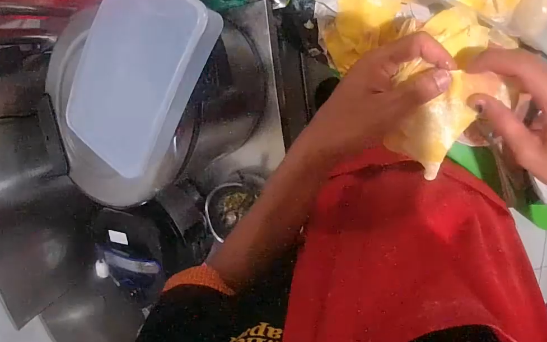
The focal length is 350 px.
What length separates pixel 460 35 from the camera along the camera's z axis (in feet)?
0.768

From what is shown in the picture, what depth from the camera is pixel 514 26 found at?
0.374m

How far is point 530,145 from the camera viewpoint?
0.197 meters

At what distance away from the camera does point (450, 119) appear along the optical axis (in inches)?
9.60

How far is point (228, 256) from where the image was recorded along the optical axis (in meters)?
0.357

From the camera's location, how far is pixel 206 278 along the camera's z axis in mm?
355

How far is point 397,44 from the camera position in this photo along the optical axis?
24.1cm
